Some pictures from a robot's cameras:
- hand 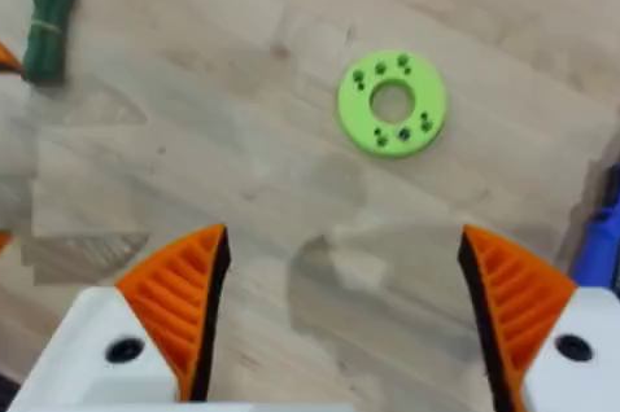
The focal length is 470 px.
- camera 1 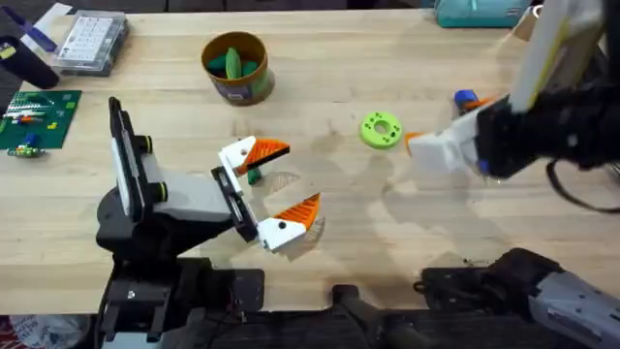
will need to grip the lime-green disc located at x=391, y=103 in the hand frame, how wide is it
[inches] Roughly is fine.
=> 3 inches
